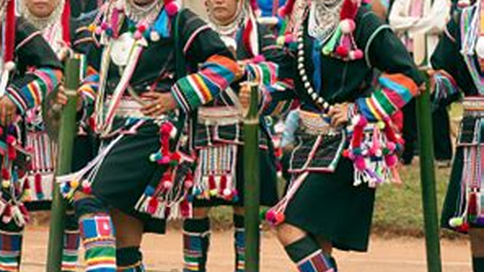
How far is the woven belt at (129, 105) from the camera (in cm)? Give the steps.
Endpoints: (113, 115), (150, 117)
Real span ≈ 17.6 cm
Apparent span = √((150 − 113)² + (117 − 115)²) = 37 px
Focal length ≈ 1650 px
Distance = focal length × real span ÷ apparent span = 1650 × 17.6 ÷ 37 = 784.9 cm
